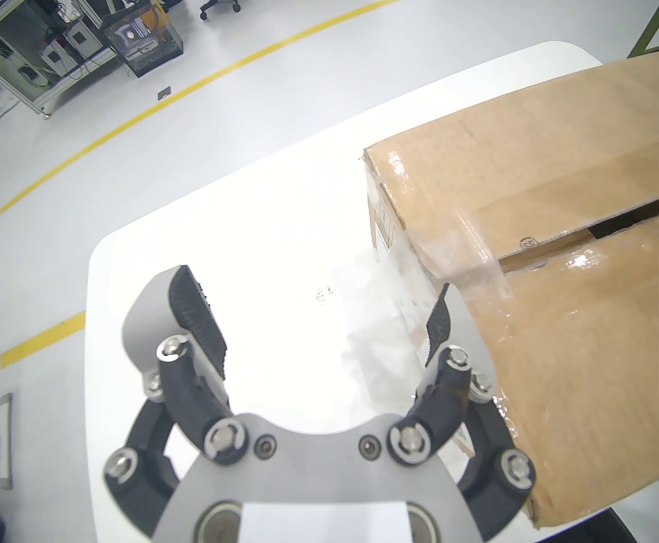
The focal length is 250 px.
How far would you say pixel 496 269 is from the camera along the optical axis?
131mm

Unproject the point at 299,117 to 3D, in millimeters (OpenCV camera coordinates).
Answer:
(-118, -903, 1381)

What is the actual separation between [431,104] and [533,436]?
18.69 inches

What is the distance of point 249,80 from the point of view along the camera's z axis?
1.621 meters

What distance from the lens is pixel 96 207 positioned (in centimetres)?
148.9

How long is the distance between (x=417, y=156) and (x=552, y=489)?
0.666ft

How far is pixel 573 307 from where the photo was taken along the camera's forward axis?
0.122 meters

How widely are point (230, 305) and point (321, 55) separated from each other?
192.4 cm

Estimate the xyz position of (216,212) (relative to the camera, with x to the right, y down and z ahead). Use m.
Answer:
(-0.178, -0.108, 0.419)

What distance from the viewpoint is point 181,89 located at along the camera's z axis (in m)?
1.781

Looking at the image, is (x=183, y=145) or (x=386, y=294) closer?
(x=386, y=294)

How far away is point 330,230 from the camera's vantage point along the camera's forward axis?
1.180ft

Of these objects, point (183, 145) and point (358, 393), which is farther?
point (183, 145)

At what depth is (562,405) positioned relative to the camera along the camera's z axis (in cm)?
11.0

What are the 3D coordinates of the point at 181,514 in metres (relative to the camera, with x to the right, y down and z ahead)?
(-0.030, 0.051, 0.048)

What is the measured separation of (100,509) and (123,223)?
1503mm

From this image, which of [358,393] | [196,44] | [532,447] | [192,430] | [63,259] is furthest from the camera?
[196,44]

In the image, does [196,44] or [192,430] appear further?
[196,44]

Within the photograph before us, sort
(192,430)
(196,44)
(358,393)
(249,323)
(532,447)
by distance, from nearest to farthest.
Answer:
1. (192,430)
2. (532,447)
3. (358,393)
4. (249,323)
5. (196,44)

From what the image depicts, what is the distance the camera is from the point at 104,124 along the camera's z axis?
6.128 ft

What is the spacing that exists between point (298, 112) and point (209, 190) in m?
1.244

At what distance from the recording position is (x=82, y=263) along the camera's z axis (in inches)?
52.63

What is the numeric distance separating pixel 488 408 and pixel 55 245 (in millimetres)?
2246
